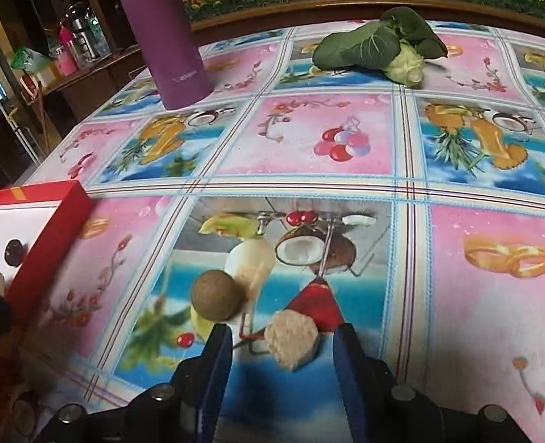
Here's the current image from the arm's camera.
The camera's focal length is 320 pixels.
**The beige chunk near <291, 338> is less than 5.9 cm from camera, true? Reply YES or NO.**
NO

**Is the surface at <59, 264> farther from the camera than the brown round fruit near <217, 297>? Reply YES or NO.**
YES

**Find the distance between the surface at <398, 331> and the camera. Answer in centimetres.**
11.7 cm

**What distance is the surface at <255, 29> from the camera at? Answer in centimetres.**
103.4 cm

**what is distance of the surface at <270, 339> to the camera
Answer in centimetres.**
11.7 cm

